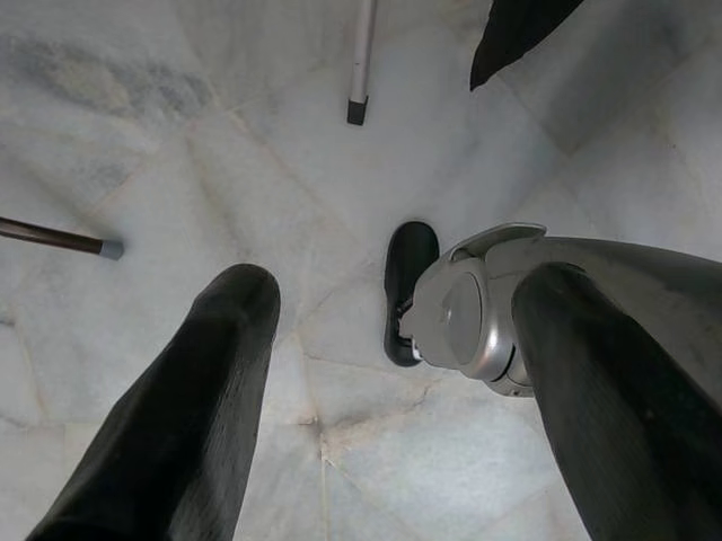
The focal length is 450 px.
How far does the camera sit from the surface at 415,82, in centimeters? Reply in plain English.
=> The distance between the lens and the surface at 415,82 is 60.8 cm.
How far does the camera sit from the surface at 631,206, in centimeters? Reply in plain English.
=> The distance between the lens and the surface at 631,206 is 62.9 cm.
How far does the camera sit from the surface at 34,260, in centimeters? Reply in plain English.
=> The distance between the lens and the surface at 34,260 is 61.9 cm.
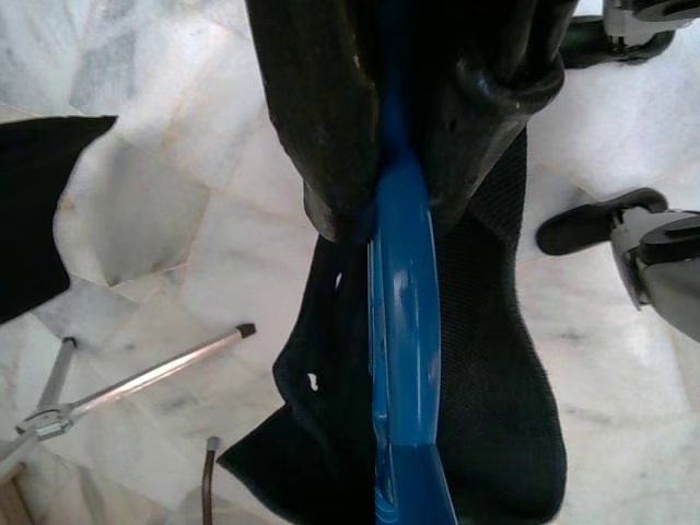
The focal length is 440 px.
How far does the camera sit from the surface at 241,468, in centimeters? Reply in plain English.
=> The distance between the lens and the surface at 241,468 is 12.7 cm.
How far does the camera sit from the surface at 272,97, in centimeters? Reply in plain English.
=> The distance between the lens and the surface at 272,97 is 6.5 cm.
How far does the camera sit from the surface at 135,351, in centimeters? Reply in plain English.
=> The distance between the lens and the surface at 135,351 is 100.6 cm.
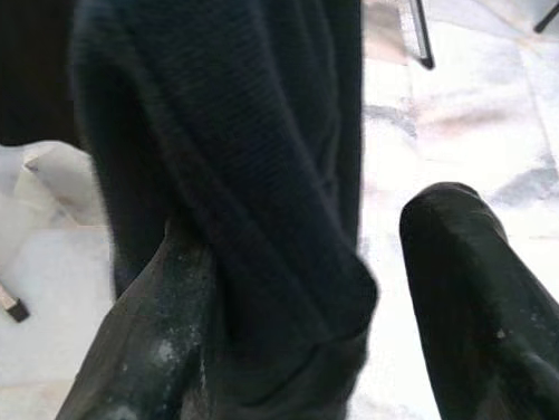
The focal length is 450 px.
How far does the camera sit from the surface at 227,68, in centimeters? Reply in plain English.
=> The distance between the lens and the surface at 227,68 is 6.1 cm.
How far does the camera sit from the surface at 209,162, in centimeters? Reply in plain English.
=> The distance between the lens and the surface at 209,162 is 6.6 cm.
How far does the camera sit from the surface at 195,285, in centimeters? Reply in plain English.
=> The distance between the lens and the surface at 195,285 is 6.5 cm.
